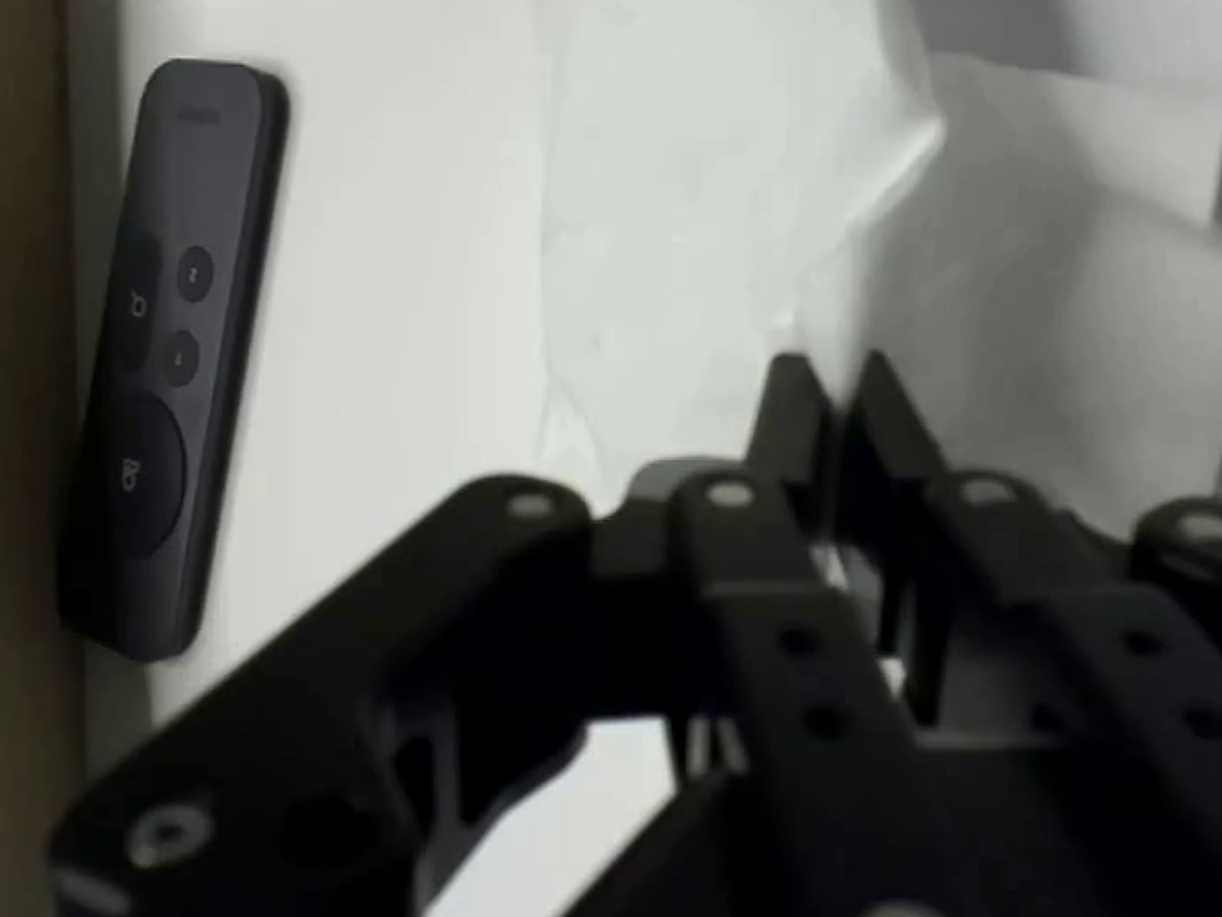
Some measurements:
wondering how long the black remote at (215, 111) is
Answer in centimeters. 13.9 centimeters
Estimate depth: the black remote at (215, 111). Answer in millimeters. 305 millimeters
